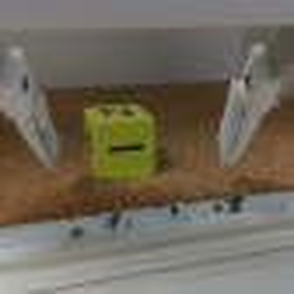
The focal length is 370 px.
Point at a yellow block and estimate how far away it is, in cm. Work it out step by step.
Position in the image: (120, 141)
Endpoints: (85, 141), (152, 141)
Apparent size = 152 - 85 = 67 px
True size ≈ 3.6 cm
Depth = focal length · true size / apparent size = 370 · 3.6 / 67 = 19.9 cm
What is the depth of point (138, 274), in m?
0.153
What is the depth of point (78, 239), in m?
0.174
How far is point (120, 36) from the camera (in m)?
0.466
